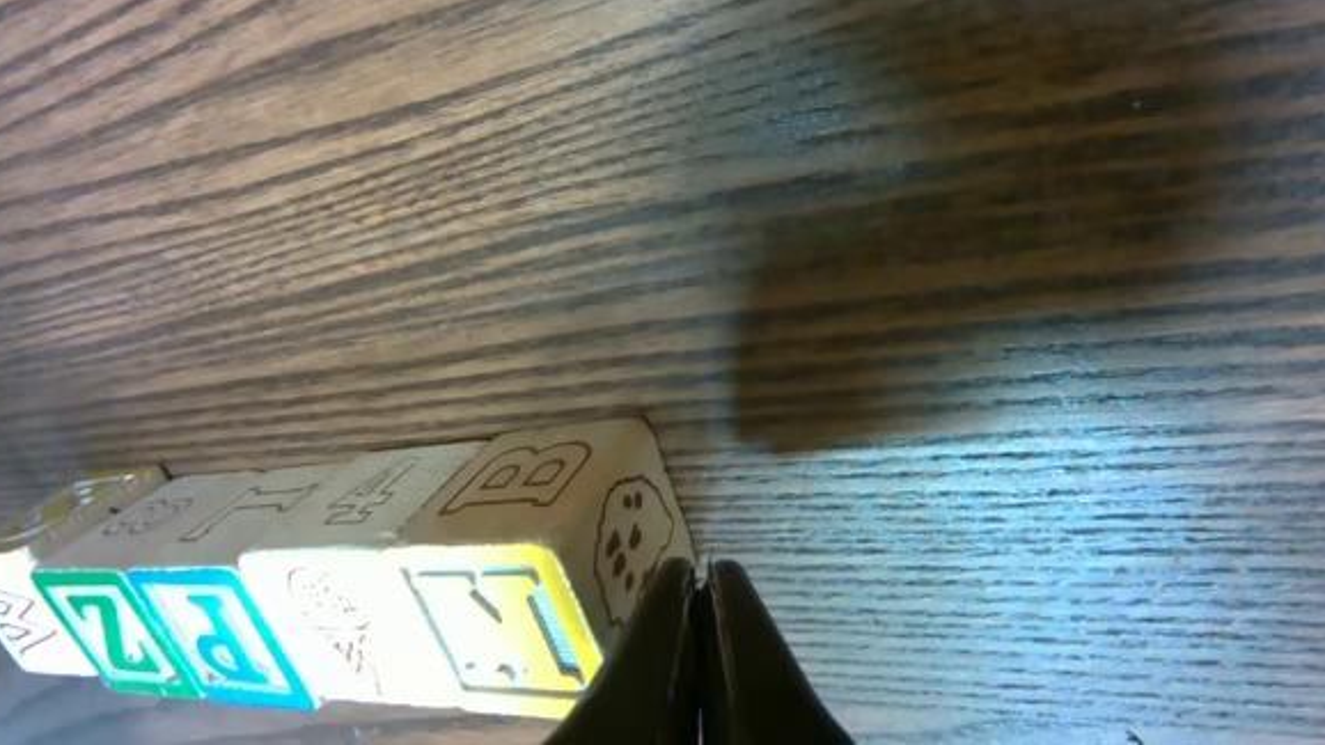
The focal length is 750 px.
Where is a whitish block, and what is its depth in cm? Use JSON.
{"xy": [324, 583], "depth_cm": 10.5}
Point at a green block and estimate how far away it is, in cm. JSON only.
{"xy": [111, 622], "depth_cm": 13.2}
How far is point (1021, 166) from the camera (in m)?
0.083
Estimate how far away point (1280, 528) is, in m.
0.090
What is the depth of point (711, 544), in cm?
12.0
